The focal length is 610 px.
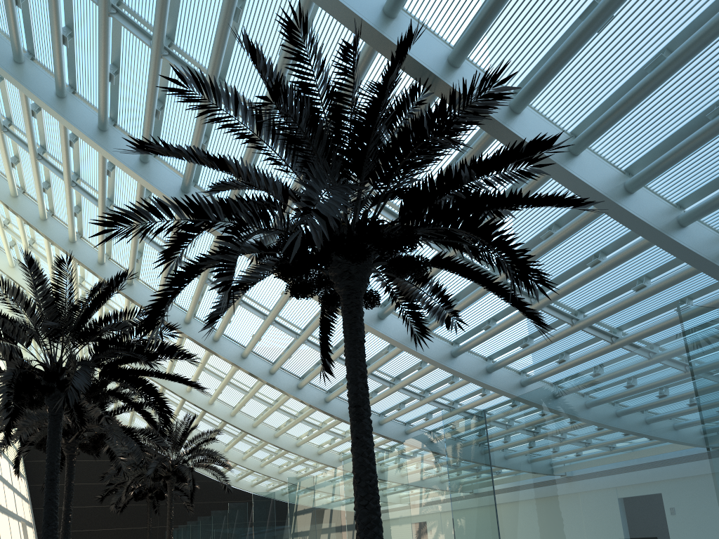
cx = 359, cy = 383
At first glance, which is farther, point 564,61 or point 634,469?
point 564,61

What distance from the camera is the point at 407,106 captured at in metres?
7.41

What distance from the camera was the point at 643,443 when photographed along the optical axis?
4.49m

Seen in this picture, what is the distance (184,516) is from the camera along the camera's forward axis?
34.4m

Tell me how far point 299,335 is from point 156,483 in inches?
774

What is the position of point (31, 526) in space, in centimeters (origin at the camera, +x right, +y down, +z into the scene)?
(-1583, 690, 2958)

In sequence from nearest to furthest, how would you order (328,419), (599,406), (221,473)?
(599,406), (328,419), (221,473)

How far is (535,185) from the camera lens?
862 cm

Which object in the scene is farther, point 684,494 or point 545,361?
point 545,361

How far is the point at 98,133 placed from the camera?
1198 cm

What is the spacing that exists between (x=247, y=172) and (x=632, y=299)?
6.98m

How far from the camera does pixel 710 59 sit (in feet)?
22.0

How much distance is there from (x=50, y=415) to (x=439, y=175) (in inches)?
305

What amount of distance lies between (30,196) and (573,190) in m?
15.4

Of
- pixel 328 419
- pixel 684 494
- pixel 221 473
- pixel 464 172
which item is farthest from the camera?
pixel 221 473

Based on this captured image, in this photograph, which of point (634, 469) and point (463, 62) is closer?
point (634, 469)

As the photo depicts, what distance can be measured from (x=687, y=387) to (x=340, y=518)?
6.81 metres

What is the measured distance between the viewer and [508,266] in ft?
19.4

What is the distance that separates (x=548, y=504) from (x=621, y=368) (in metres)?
1.43

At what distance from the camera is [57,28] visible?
1033cm

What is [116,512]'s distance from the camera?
32242 millimetres

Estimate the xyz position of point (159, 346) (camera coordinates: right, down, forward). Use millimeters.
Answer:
(-3920, -724, 11971)

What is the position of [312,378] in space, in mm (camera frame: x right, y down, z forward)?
(-1370, -137, 17697)
